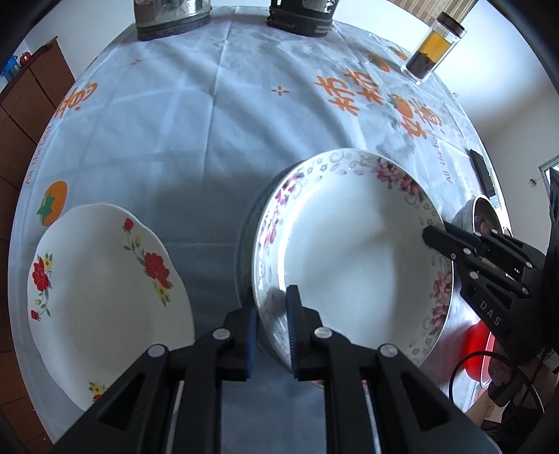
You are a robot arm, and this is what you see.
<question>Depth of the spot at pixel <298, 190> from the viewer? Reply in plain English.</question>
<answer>The picture puts the spot at pixel <298, 190> at a depth of 143 mm.</answer>
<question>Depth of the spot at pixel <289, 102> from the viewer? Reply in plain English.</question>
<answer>The picture puts the spot at pixel <289, 102> at a depth of 203 mm.</answer>
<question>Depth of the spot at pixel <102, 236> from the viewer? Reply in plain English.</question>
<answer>The picture puts the spot at pixel <102, 236> at a depth of 124 mm.</answer>
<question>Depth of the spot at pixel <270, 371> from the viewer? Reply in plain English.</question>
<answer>The picture puts the spot at pixel <270, 371> at a depth of 141 mm.</answer>
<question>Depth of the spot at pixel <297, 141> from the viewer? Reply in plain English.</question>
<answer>The picture puts the spot at pixel <297, 141> at a depth of 190 mm.</answer>
